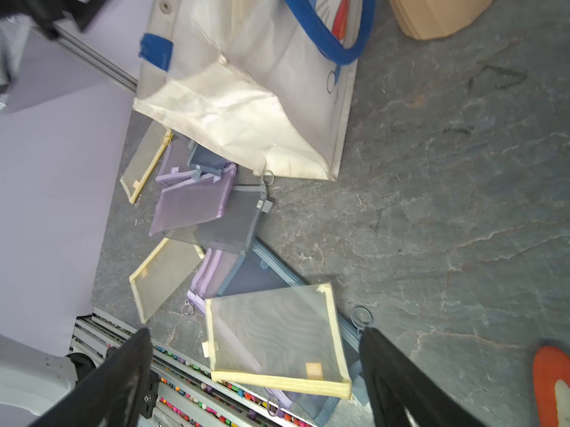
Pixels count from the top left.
What's the depth of the bag @ column 244, row 82 in this frame? Answer in a sentence.
=> In camera coordinates, the bag @ column 244, row 82 has a depth of 8 in.
From the hand camera, give the bag @ column 244, row 82's vertical offset from the gripper centerline. Answer in a sentence.
=> Aligning the fingers with the bag @ column 244, row 82, as seen in the wrist camera, takes a vertical move of 3 in up.
With respect to the gripper, is the bag @ column 244, row 82 located on the left or on the right? Answer in a sentence.
=> The lateral correction needed for the bag @ column 244, row 82 is to the left.
